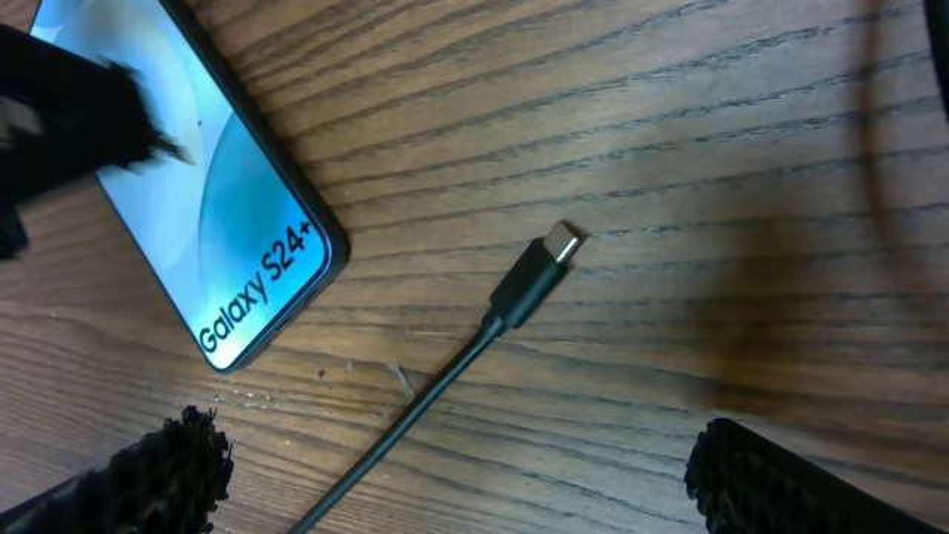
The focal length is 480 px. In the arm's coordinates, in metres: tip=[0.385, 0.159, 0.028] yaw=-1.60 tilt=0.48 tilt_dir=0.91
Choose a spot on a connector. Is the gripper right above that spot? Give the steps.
Connector: pixel (531, 279)
Where the gripper would land: (522, 379)
Error right in the picture ~ 0.003 m
Error up in the picture ~ 0.028 m
Picture right, in the arm's axes = (cos(yaw), sin(yaw)) = (cos(-1.60), sin(-1.60)) = (-0.029, -1.000)
Picture up, in the arm's axes = (-sin(yaw), cos(yaw)) = (1.000, -0.029)
Move = error right * picture right + error up * picture up = 0.003 * (-0.029, -1.000) + 0.028 * (1.000, -0.029) = (0.028, -0.004) m
New position = tip + move = (0.385, 0.159) + (0.028, -0.004) = (0.413, 0.155) m
Length of the move = sqrt(0.028**2 + (-0.004)**2) = 0.028 m
Lined up (within 0.02 m)? 0.028 >= 0.02, so no
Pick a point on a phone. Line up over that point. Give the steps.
Phone: pixel (232, 224)
Where the gripper would land: (522, 379)
Error right in the picture ~ -0.095 m
Error up in the picture ~ 0.037 m
Picture right, in the arm's axes = (cos(yaw), sin(yaw)) = (cos(-1.60), sin(-1.60)) = (-0.029, -1.000)
Picture up, in the arm's axes = (-sin(yaw), cos(yaw)) = (1.000, -0.029)
Move = error right * picture right + error up * picture up = -0.095 * (-0.029, -1.000) + 0.037 * (1.000, -0.029) = (0.040, 0.094) m
New position = tip + move = (0.385, 0.159) + (0.040, 0.094) = (0.425, 0.253) m
Length of the move = sqrt(0.040**2 + 0.094**2) = 0.102 m
Already lined up (within 0.02 m)? 0.102 >= 0.02, so no
